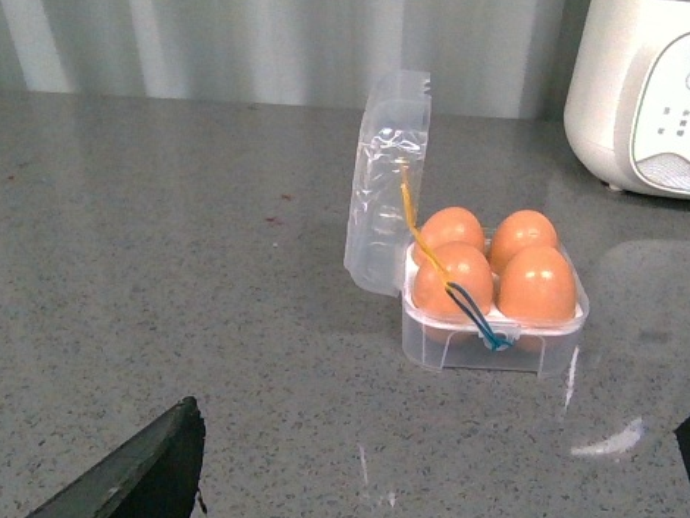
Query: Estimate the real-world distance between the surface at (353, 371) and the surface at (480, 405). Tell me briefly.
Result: The 3D distance between the surface at (353, 371) and the surface at (480, 405) comes to 69 millimetres.
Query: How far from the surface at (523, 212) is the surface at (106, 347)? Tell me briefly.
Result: Measured in 3D, the distance from the surface at (106, 347) to the surface at (523, 212) is 249 millimetres.
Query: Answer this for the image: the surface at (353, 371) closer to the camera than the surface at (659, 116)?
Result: Yes.
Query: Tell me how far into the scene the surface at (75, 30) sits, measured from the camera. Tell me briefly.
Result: Measured from the camera, the surface at (75, 30) is 757 millimetres away.
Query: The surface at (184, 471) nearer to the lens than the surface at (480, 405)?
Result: Yes.
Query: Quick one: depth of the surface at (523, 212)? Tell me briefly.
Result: From the lens, the surface at (523, 212) is about 342 millimetres away.
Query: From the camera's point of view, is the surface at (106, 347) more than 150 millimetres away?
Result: Yes.
